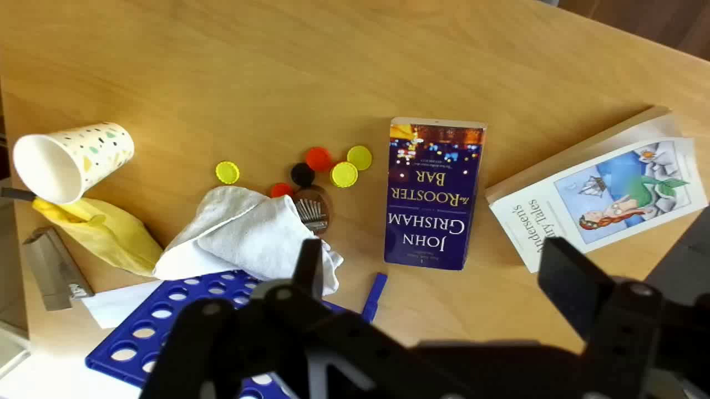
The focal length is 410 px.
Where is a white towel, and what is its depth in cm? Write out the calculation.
Pixel: (249, 227)
Edge pixels: (179, 233), (312, 233)
Span in pixels = 312 - 179 = 133 px
Physical span ~ 16.1 cm
Depth = focal length * physical span / span in pixels = 410 * 16.1 / 133 = 49.6 cm
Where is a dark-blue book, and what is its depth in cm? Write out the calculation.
Pixel: (435, 194)
Edge pixels: (387, 191), (475, 197)
Span in pixels = sqrt((475 - 387)**2 + (197 - 191)**2) = 88 px
Physical span ~ 10.5 cm
Depth = focal length * physical span / span in pixels = 410 * 10.5 / 88 = 48.9 cm
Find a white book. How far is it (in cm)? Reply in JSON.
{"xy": [602, 200], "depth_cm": 45.4}
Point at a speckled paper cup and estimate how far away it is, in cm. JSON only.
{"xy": [106, 147], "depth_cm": 52.4}
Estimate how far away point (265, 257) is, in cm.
50.7
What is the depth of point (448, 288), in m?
0.583
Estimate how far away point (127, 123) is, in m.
0.563
